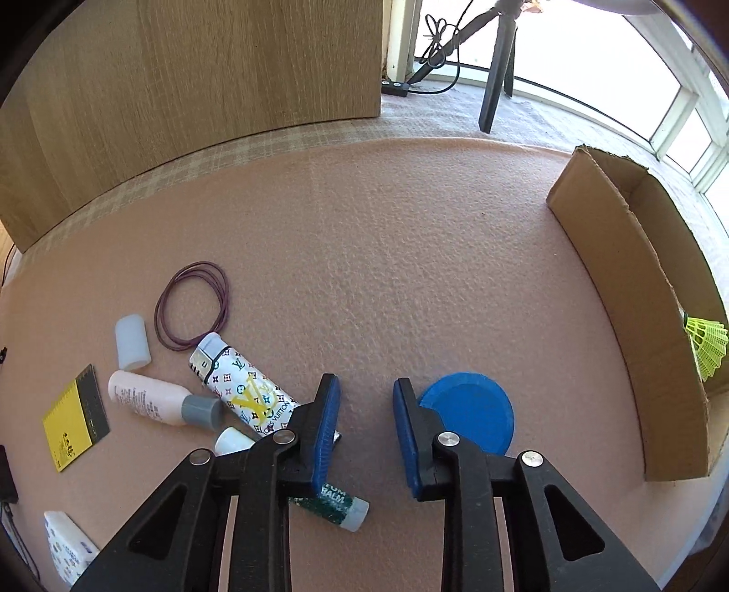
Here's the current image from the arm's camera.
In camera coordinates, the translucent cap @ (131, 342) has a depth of 12 centimetres.
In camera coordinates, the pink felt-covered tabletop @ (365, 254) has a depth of 16 centimetres.
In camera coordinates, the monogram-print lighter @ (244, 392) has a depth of 11 centimetres.
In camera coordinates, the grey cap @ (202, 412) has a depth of 10 centimetres.
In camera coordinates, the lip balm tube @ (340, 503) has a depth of 9 centimetres.
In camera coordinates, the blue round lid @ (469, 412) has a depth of 11 centimetres.
